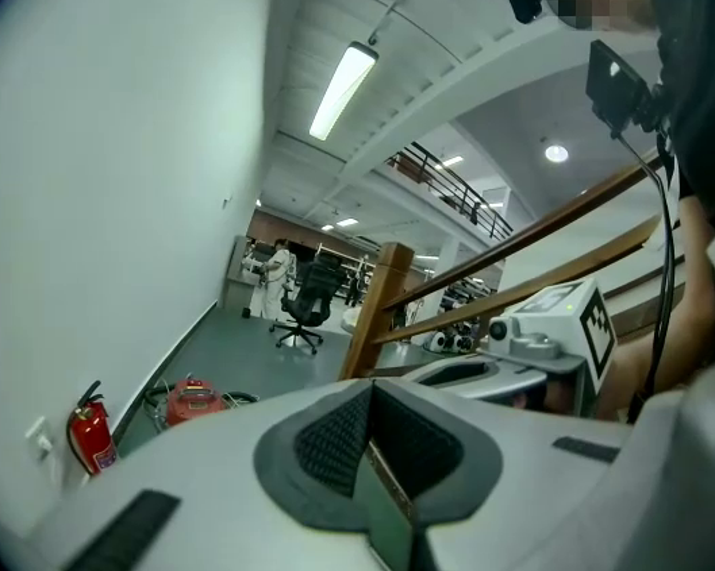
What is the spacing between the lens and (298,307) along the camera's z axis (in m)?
2.211

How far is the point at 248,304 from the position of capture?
2.815m

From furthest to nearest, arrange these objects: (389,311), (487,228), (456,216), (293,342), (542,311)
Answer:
(487,228)
(456,216)
(293,342)
(389,311)
(542,311)

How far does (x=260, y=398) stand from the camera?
1.291 meters

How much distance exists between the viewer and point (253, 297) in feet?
9.709

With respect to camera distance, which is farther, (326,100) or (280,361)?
(280,361)

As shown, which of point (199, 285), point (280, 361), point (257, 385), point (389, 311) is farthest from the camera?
point (280, 361)

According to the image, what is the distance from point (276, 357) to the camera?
195.9 centimetres

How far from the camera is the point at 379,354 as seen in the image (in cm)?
124.4

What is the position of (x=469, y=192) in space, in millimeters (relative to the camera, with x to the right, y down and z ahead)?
(2603, -2187, 4125)

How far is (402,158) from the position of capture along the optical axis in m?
3.314

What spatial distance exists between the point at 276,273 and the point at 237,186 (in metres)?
1.407

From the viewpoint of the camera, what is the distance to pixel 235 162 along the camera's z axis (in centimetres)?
148.6

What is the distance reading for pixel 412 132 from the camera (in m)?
1.532

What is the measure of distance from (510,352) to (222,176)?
1910 mm

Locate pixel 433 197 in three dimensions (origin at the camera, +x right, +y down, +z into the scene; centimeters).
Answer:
(135.6, -159.3, 336.7)

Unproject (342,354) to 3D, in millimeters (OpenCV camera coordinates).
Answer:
(-197, 898, 2583)

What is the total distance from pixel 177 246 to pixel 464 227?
439.1 centimetres

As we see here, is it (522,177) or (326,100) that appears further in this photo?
(522,177)

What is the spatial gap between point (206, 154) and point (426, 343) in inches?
163.78

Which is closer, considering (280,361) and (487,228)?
(280,361)

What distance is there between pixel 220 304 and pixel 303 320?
145.2cm

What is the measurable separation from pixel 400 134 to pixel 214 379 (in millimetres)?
2573
